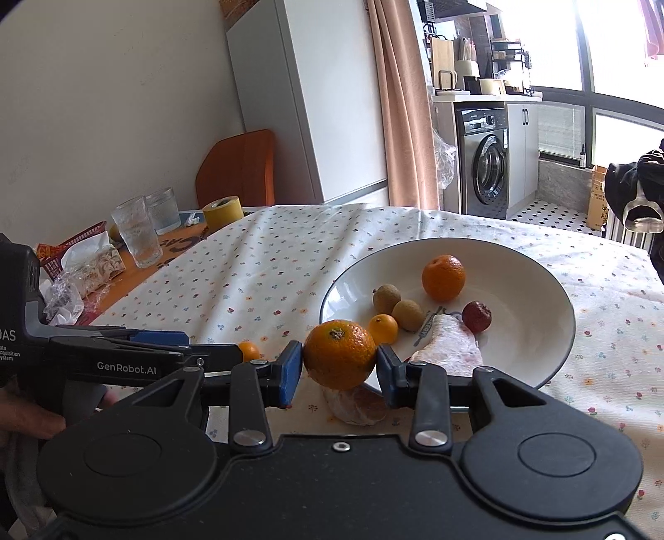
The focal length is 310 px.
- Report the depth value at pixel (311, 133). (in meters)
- Maybe 0.96 meters.
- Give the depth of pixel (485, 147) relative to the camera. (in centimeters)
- Its depth is about 155 centimeters.
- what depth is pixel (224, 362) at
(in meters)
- 0.18 meters.
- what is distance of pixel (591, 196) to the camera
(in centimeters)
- Approximately 162 centimeters.
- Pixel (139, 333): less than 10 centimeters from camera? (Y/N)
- N
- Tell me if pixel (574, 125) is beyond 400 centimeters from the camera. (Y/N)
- N
